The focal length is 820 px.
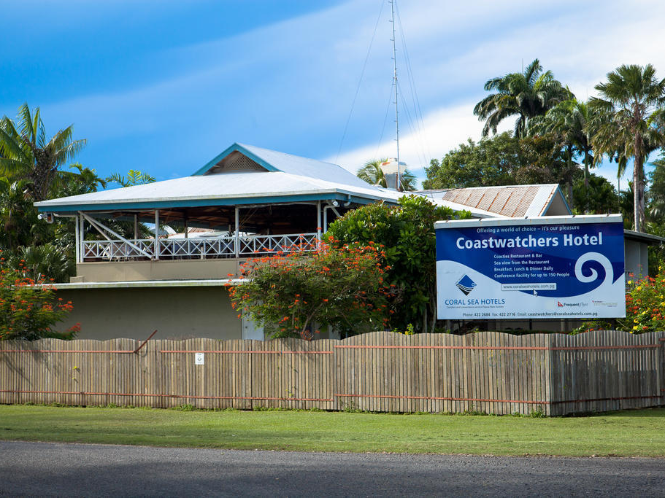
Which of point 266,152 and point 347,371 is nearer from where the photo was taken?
point 347,371

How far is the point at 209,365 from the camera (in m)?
18.9

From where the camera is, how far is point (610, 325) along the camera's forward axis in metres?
19.2

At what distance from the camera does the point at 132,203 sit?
2462 cm

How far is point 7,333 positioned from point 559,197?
2048 cm

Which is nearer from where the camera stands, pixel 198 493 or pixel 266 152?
pixel 198 493

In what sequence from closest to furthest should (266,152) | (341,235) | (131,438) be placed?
(131,438), (341,235), (266,152)

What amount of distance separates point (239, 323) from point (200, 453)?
12.2 meters

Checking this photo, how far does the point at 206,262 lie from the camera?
24.2m

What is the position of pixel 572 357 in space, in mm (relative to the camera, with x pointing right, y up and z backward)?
(4802, -2175, -16303)

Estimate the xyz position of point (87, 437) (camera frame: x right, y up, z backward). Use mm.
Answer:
(-4034, -3119, -13440)

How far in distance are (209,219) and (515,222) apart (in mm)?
15425

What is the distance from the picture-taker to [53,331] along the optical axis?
79.1ft

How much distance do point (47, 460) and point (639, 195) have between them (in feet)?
113

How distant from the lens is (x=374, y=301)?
19720 mm

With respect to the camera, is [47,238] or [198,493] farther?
[47,238]

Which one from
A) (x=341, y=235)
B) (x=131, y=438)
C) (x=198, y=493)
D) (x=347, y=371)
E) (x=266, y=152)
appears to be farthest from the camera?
(x=266, y=152)

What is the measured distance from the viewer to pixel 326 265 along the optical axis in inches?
737

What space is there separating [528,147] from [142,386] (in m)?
37.5

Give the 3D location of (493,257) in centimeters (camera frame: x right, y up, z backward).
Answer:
(372, -20, -1880)

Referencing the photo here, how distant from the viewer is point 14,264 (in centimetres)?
3031

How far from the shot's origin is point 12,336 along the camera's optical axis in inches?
855

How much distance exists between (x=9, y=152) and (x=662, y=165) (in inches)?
1393
